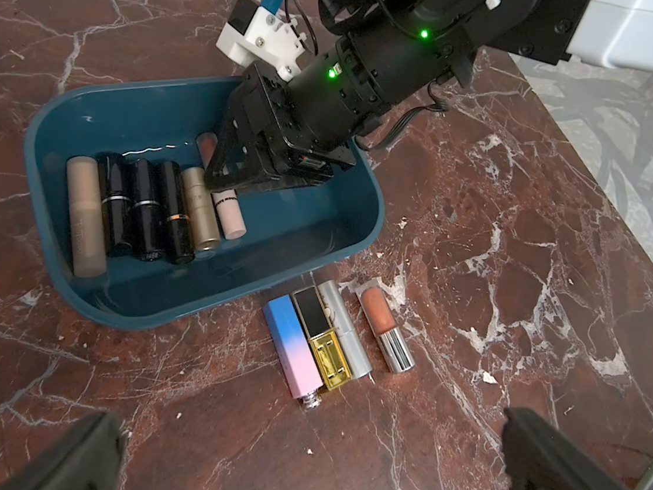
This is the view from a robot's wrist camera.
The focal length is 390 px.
Quick one: lateral offset from the jaws to the lipstick at <305, 381>? In meters, please.
left: 0.002 metres
Quick one: lateral offset from the jaws to the teal storage box at <308, 225>? In meters, please.
right: 0.001 metres
Would the lipstick at <305, 381> remain out ahead of the end effector after it moves 0.08 metres forward?
(A) Yes
(B) No
A
